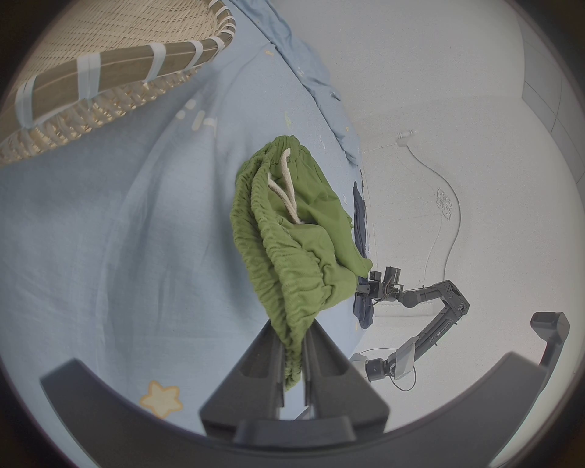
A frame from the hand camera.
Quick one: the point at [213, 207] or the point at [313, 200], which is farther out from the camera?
The point at [313, 200]

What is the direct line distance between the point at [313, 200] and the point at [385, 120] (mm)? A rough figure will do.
1722mm

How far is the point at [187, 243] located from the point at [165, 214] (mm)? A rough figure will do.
28mm

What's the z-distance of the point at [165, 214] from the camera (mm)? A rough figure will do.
97mm

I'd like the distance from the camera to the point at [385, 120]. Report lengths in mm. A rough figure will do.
1218mm

